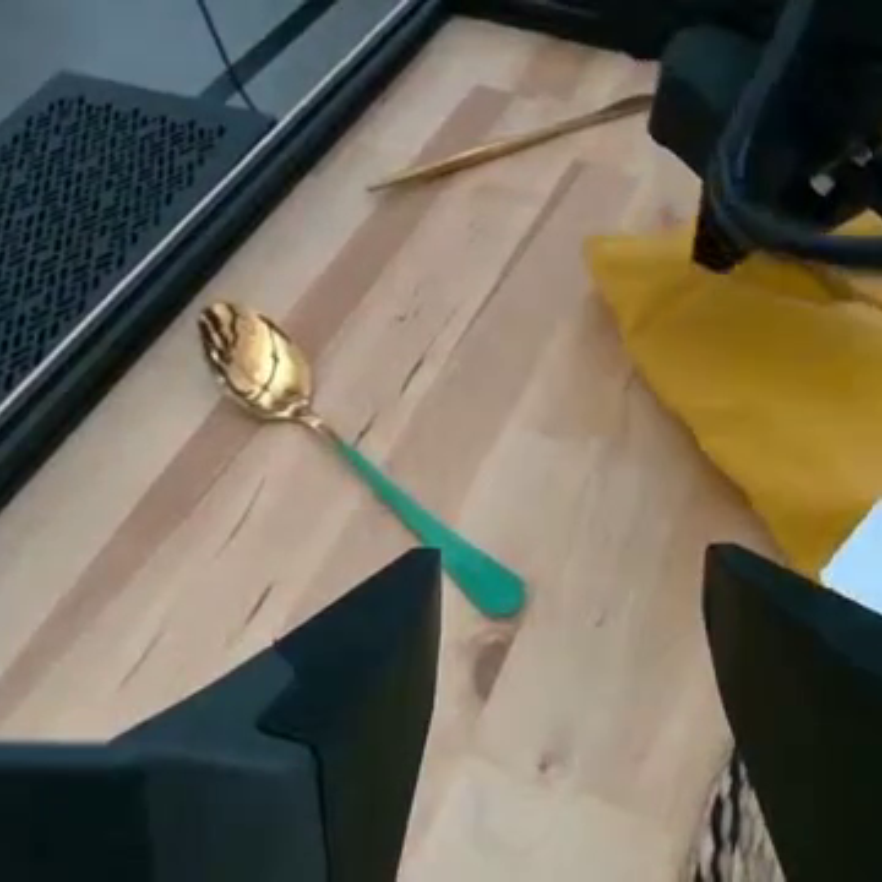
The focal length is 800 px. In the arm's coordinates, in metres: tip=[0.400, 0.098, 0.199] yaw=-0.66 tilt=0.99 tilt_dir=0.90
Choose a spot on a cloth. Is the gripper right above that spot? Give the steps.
Cloth: at (856, 400)
Going straight down, the gripper lands at: (526, 856)
Offset right in the image ~ 0.156 m
Offset up in the image ~ 0.190 m
Image right, in the arm's axes = (cos(yaw), sin(yaw)) = (cos(-0.66), sin(-0.66)) = (0.790, -0.613)
Image up, in the arm's axes = (-sin(yaw), cos(yaw)) = (0.613, 0.790)
Move = offset right * image right + offset up * image up = 0.156 * (0.790, -0.613) + 0.190 * (0.613, 0.790) = (0.240, 0.054) m
New position = tip + move = (0.400, 0.098) + (0.240, 0.054) = (0.640, 0.152) m
Distance to move = sqrt(0.240**2 + 0.054**2) = 0.246 m
Lined up (within 0.02 m)? 0.246 >= 0.02, so no
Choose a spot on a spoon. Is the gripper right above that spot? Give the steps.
Spoon: at (258, 358)
Going straight down, the gripper lands at: (526, 856)
Offset right in the image ~ -0.122 m
Offset up in the image ~ 0.201 m
Image right, in the arm's axes = (cos(yaw), sin(yaw)) = (cos(-0.66), sin(-0.66)) = (0.790, -0.613)
Image up, in the arm's axes = (-sin(yaw), cos(yaw)) = (0.613, 0.790)
Move = offset right * image right + offset up * image up = -0.122 * (0.790, -0.613) + 0.201 * (0.613, 0.790) = (0.027, 0.234) m
New position = tip + move = (0.400, 0.098) + (0.027, 0.234) = (0.427, 0.332) m
Distance to move = sqrt(0.027**2 + 0.234**2) = 0.236 m
Lined up (within 0.02 m)? 0.236 >= 0.02, so no
